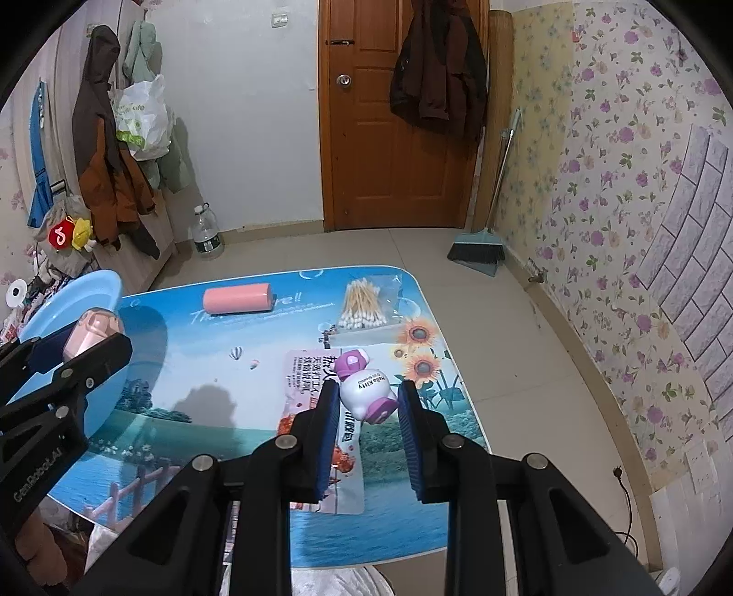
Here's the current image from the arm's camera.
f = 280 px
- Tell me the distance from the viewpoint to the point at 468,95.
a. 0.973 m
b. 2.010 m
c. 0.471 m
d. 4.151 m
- a
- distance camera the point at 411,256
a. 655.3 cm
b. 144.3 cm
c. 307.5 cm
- b
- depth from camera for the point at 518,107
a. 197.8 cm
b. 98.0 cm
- b
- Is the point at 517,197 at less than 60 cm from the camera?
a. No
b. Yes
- a
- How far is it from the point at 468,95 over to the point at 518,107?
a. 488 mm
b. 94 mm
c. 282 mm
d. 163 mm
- c
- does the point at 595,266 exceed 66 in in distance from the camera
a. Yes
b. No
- b
